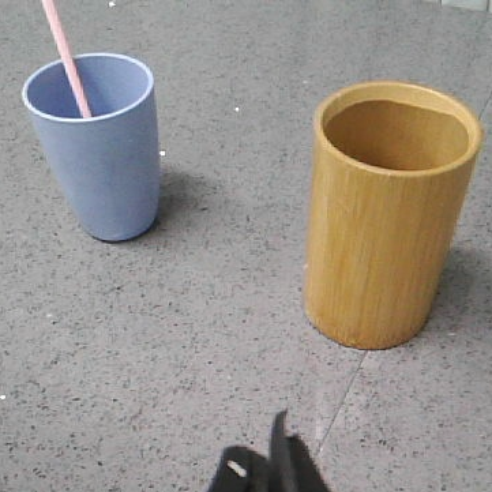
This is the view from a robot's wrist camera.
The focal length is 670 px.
Check whether the width of the bamboo cup at pixel (398, 143) is under 9.6 cm. Yes or no?
Yes.
What width must the gripper clear to close on the blue cup at pixel (104, 162) in cm? No need to be exact.
~7 cm.
Quick one: depth of the blue cup at pixel (104, 162) in cm? No need to be exact.
~41 cm.
How long is the bamboo cup at pixel (398, 143) from one end to the other in cm? No need to be exact.
~15 cm.
